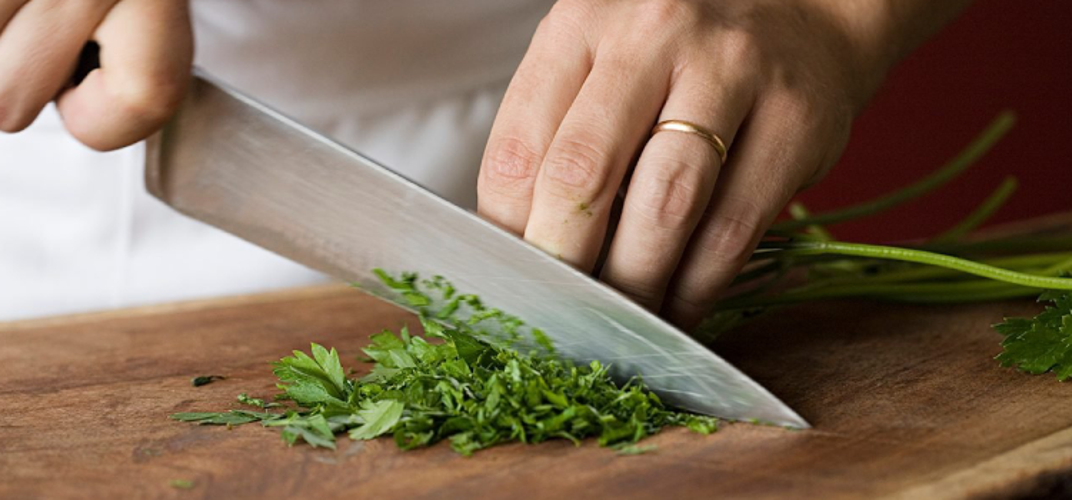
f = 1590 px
How long is the gold wedding ring @ column 695, row 132 physically? Roughly is fine.

2 cm

What distance is there between the gold wedding ring @ column 695, row 132 and the chef's knife @ column 420, row 239? Roughly is fine.

9 cm

